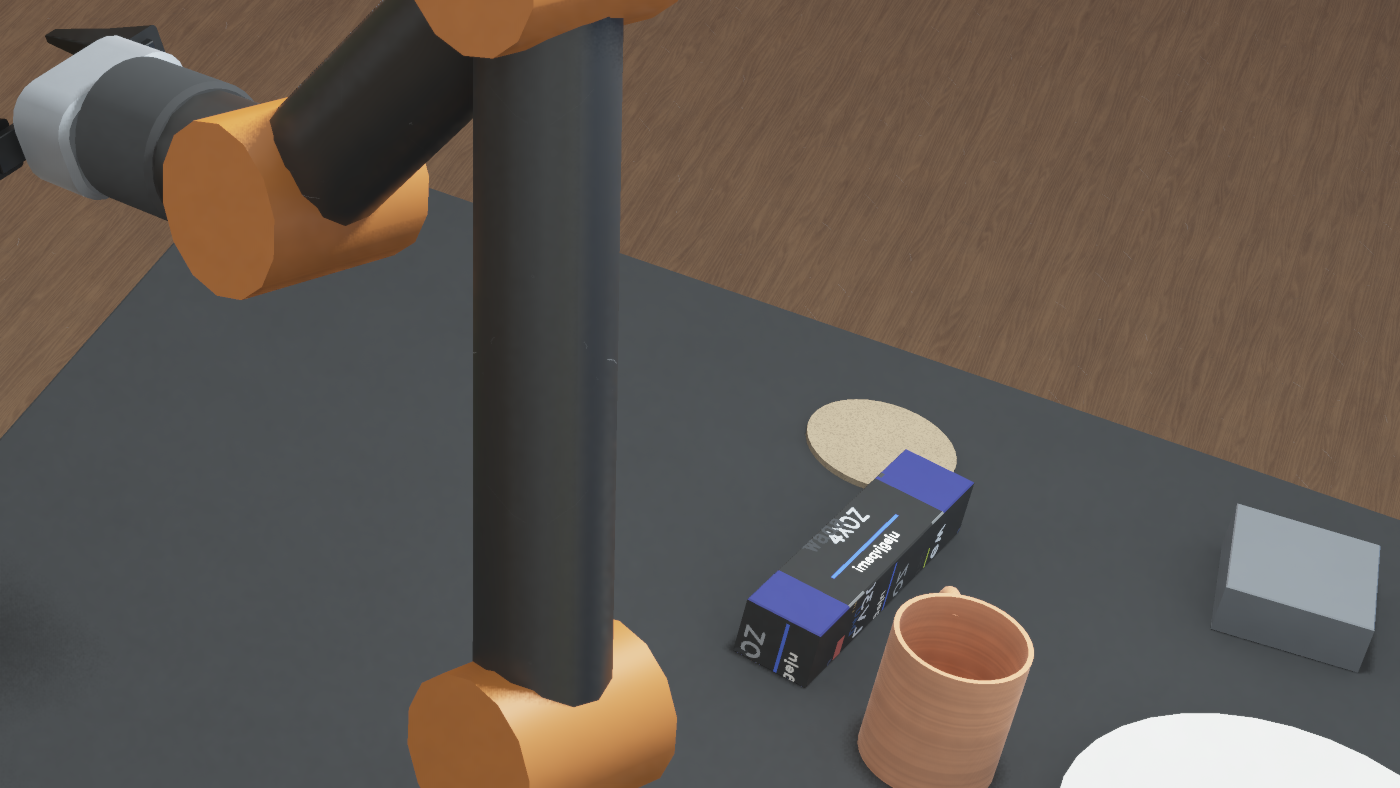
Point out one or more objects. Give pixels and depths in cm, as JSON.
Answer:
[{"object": "coaster", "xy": [872, 439], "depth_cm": 222.0}, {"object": "box", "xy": [1297, 588], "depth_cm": 213.3}]

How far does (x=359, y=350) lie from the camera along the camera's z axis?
7.177ft

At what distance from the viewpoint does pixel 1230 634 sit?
213.6cm

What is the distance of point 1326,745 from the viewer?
203.8 centimetres

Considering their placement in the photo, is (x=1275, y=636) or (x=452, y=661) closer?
(x=452, y=661)

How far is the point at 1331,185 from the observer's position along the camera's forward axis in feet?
14.97

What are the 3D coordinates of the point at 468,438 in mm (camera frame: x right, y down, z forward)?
(-136, 26, 2136)

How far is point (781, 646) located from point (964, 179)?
241.8 centimetres

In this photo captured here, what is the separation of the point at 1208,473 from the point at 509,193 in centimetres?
80.9

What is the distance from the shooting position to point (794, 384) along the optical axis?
2.26m

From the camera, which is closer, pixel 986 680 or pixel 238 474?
pixel 986 680

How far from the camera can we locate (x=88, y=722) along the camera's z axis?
185.4 cm

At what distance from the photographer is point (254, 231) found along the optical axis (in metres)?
1.70

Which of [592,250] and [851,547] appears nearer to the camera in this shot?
[592,250]

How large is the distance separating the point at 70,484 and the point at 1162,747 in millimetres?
624

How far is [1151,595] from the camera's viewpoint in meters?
2.15

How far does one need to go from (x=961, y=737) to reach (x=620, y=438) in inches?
13.59

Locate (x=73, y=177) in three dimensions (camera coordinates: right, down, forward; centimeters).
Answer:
(-31.5, -10.9, 182.5)
